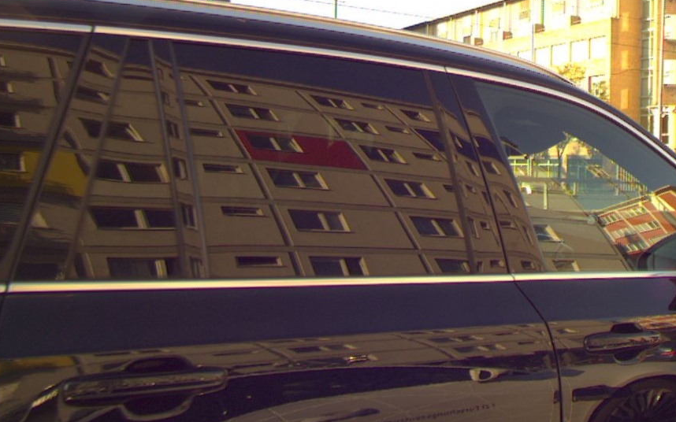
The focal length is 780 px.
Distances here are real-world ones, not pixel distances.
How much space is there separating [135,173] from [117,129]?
0.28 ft

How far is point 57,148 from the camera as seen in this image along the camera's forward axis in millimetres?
1325

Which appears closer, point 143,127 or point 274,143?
point 143,127

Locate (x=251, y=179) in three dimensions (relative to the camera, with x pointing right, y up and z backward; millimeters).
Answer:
(-168, 62, -1544)

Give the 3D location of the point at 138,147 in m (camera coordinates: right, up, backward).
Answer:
(-0.35, 0.11, -1.40)

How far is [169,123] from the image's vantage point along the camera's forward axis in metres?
1.50

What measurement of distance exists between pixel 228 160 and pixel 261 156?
0.33 feet

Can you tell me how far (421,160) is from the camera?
1.76 metres

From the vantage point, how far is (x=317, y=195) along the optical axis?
1.79 metres

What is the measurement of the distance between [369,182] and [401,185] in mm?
171

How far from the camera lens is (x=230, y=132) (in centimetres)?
143

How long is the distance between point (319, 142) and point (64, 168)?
50 centimetres

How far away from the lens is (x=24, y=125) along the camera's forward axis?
1319mm

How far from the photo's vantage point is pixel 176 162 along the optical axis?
1516mm

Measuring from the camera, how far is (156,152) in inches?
58.6

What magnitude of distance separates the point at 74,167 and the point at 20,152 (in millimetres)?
86

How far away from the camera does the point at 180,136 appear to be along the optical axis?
57.7 inches

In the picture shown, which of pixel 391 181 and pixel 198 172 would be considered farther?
pixel 391 181

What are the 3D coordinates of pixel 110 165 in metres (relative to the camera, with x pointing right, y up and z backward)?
(-0.40, 0.08, -1.41)

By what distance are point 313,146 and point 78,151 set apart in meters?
0.43

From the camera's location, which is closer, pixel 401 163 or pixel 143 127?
pixel 143 127

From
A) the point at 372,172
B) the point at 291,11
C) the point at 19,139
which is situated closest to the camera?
the point at 19,139

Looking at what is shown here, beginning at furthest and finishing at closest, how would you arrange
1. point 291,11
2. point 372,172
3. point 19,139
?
1. point 291,11
2. point 372,172
3. point 19,139
